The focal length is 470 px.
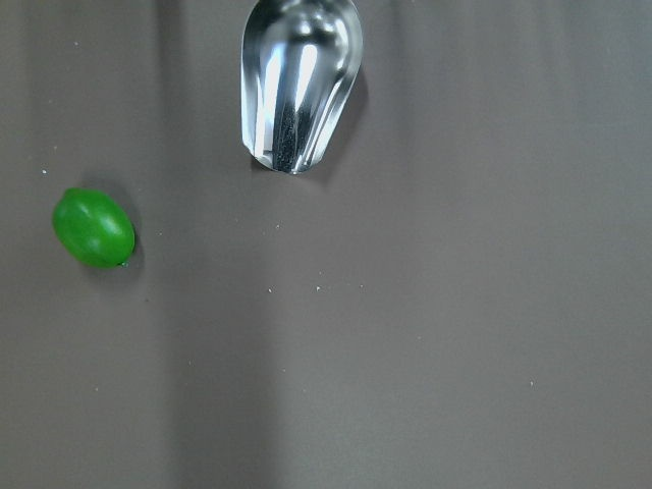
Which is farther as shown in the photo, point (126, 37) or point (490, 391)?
point (126, 37)

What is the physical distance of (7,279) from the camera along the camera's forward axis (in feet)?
1.345

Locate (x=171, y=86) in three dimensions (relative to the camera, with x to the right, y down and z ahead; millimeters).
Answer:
(-137, -138, 414)

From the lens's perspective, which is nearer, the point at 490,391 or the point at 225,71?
the point at 490,391

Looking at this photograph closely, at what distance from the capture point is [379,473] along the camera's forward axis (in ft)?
1.265

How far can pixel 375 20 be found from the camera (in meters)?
0.409

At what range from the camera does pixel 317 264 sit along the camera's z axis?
0.398 meters

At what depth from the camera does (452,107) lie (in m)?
0.401

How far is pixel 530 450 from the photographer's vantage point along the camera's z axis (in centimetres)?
38.1

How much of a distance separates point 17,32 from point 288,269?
328 mm

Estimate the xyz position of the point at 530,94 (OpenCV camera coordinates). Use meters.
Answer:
(0.172, -0.126, 0.398)

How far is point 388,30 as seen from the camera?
40.8cm

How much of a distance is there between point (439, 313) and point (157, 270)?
0.242 meters

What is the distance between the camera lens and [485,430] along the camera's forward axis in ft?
1.259

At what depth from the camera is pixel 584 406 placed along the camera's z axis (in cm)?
38.1

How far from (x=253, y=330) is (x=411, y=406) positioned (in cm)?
14.5

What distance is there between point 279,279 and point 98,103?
22.5cm

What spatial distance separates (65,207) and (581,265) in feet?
1.372

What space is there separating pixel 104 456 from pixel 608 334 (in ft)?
1.414

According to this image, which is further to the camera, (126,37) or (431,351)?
(126,37)

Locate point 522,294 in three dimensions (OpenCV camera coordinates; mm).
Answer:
(161, 43, 389)
